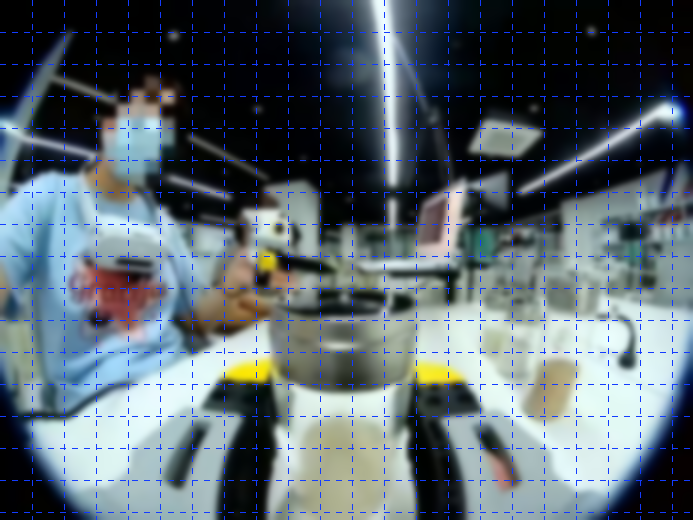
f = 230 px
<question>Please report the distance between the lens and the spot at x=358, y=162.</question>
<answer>397.0 centimetres</answer>
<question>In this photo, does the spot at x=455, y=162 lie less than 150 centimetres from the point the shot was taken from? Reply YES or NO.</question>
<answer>NO</answer>
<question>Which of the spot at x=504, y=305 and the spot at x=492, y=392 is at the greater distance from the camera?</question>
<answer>the spot at x=504, y=305</answer>
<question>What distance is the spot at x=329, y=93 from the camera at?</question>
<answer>211.5 centimetres</answer>
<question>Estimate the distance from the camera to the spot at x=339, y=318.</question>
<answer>6.5 centimetres</answer>
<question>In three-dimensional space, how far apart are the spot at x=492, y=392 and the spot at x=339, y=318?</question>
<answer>22.9 centimetres</answer>
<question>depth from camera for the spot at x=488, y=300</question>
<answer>28.3 centimetres</answer>
